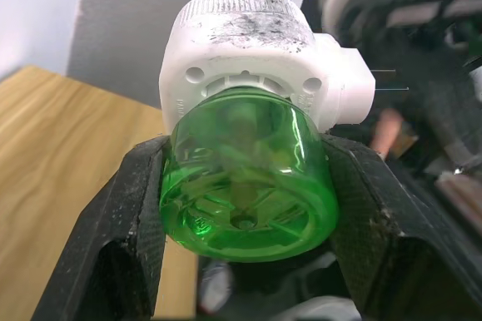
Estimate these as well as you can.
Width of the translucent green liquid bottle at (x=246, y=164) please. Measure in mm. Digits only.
41
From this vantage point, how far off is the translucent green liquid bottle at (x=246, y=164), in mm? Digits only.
69
